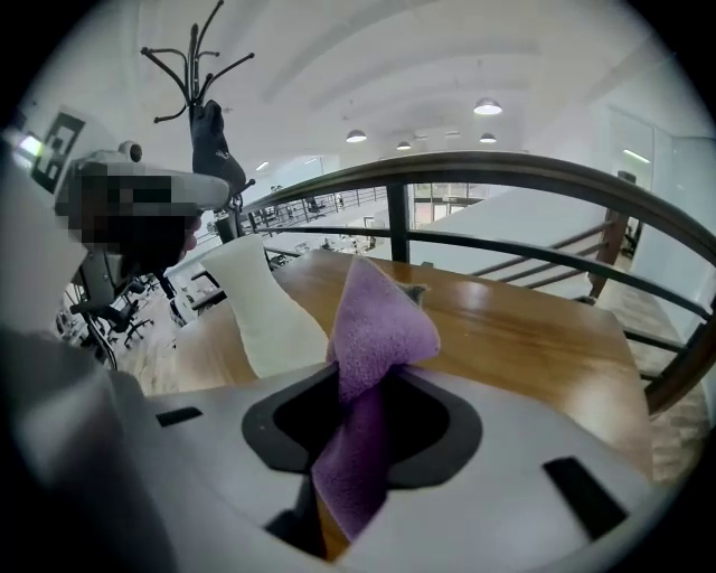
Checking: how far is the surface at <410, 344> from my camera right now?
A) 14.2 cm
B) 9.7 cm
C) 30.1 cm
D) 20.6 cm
B) 9.7 cm
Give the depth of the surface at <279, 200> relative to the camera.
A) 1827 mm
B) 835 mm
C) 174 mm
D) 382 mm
B) 835 mm
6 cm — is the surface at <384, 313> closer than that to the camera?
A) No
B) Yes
A) No
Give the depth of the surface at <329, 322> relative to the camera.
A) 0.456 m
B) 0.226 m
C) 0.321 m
C) 0.321 m
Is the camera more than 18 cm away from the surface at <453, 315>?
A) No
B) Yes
B) Yes
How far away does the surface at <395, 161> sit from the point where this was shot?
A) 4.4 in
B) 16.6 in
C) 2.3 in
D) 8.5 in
B) 16.6 in
